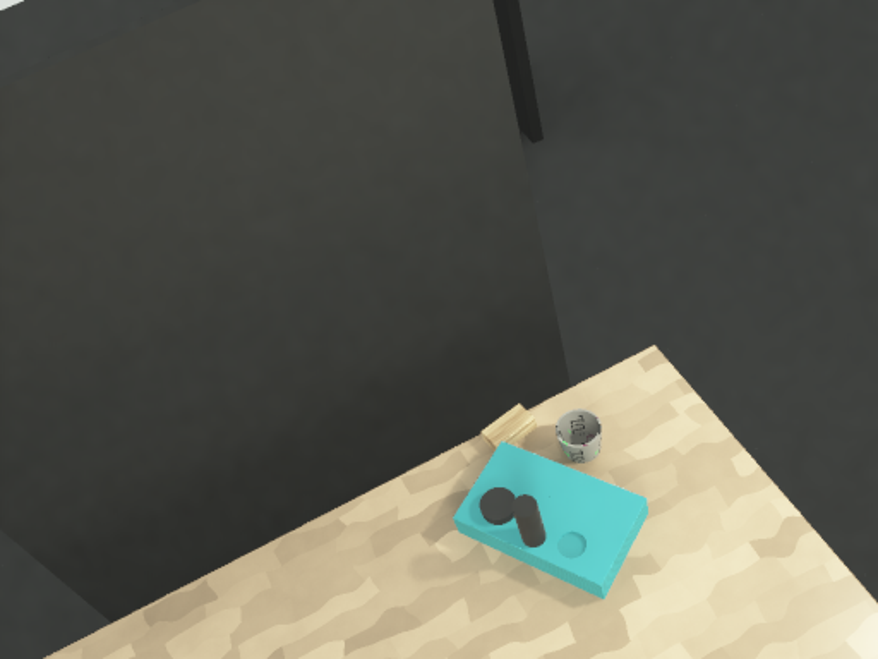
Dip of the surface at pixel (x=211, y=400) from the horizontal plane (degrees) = 90
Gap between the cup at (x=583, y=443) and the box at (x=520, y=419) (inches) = 1.5
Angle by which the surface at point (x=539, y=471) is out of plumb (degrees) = 90
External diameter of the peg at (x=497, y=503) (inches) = 1.6
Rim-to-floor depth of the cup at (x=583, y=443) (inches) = 1.5
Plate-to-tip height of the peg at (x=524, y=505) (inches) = 2.6
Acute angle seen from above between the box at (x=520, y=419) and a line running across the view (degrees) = 35
